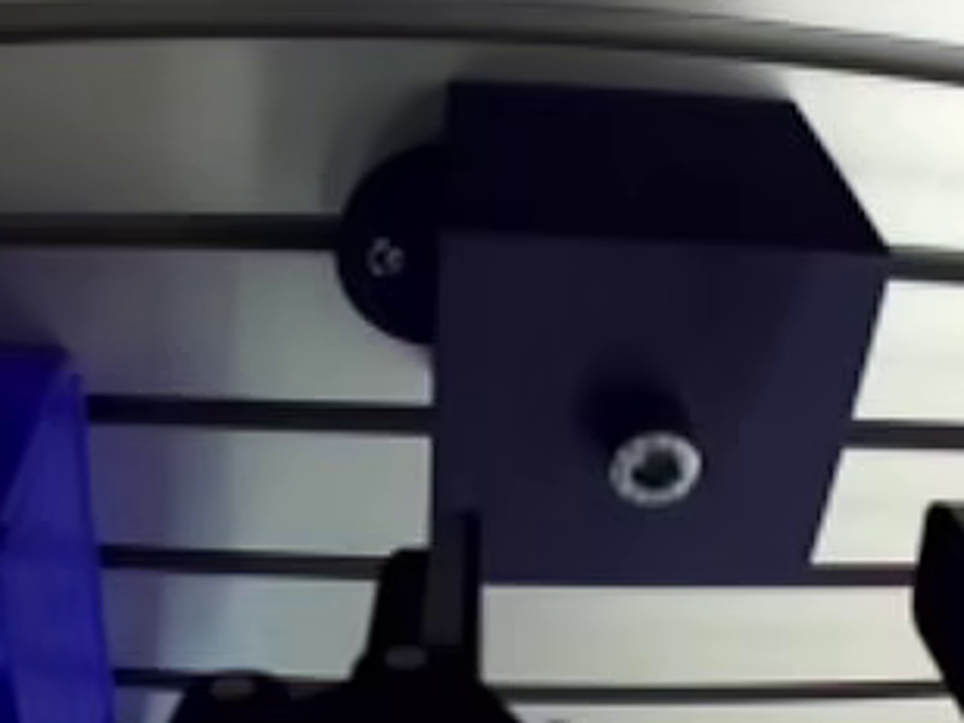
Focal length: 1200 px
[request] Camera-to-dark block range? Tell me briefly.
[reply] Depth: 196 millimeters.
[request] For the dark block, is its width over 130 millimeters? Yes or no?
[reply] no
